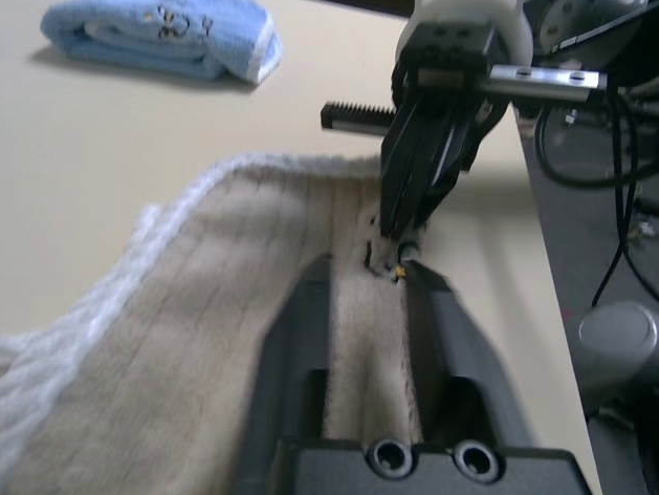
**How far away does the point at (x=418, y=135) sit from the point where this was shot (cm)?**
18.6

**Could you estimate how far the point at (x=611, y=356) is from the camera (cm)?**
38.7

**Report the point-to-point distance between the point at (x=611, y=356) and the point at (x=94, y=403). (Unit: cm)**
43.0

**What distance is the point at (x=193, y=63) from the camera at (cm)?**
34.4

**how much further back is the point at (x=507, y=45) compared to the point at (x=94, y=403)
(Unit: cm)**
7.1

